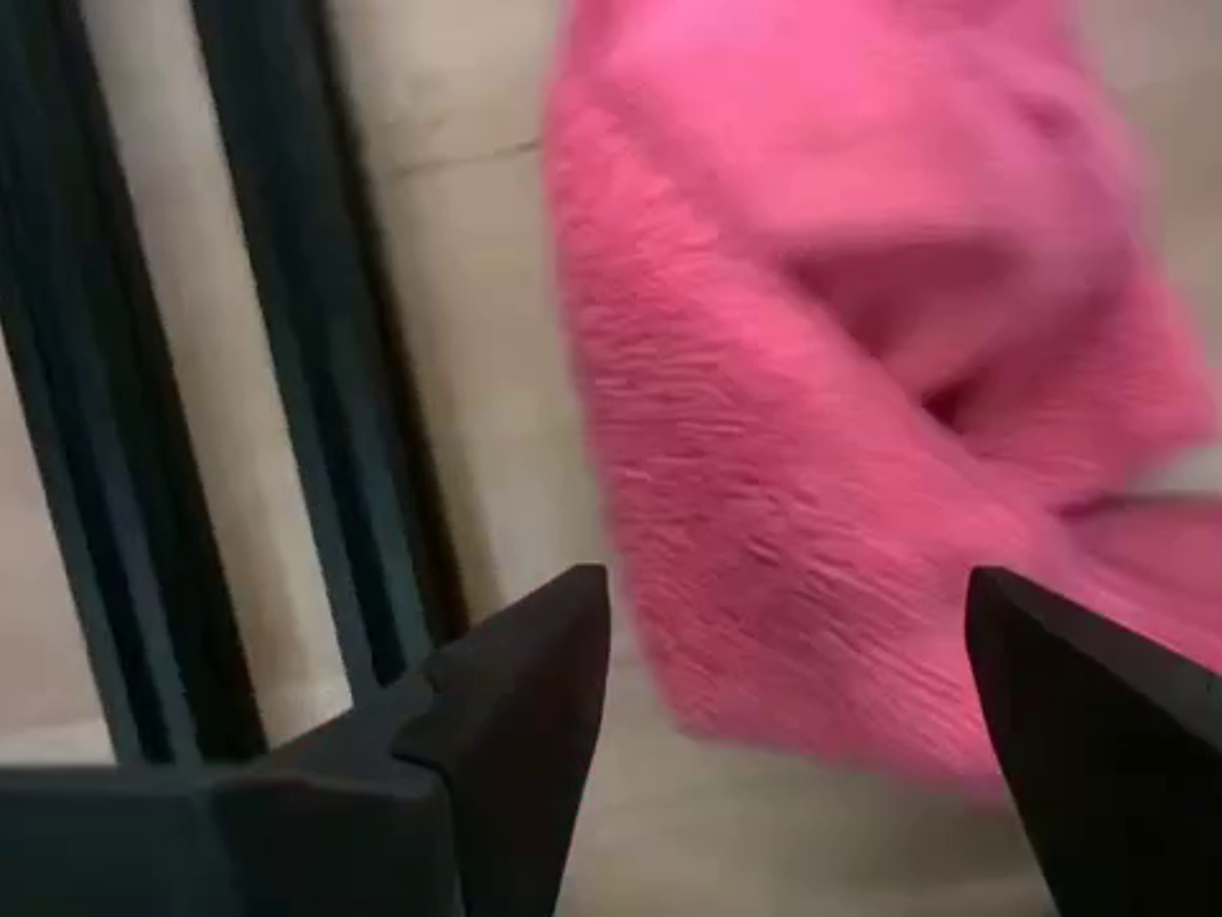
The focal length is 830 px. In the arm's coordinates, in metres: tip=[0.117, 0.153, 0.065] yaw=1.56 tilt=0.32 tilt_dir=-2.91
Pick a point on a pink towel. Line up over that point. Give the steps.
Pink towel: at (871, 383)
Spot straight below the gripper: (799, 571)
Gap right in the picture ~ 0.012 m
Gap up in the picture ~ 0.032 m
Picture right, in the arm's axes = (cos(yaw), sin(yaw)) = (cos(1.56), sin(1.56)) = (0.011, 1.000)
Picture up, in the arm's axes = (-sin(yaw), cos(yaw)) = (-1.000, 0.011)
Move = gap right * picture right + gap up * picture up = 0.012 * (0.011, 1.000) + 0.032 * (-1.000, 0.011) = (-0.032, 0.012) m
New position = tip + move = (0.117, 0.153) + (-0.032, 0.012) = (0.085, 0.165) m
Length of the move = sqrt((-0.032)**2 + 0.012**2) = 0.034 m
Lined up before moving (within 0.02 m)? 0.034 >= 0.02, so no
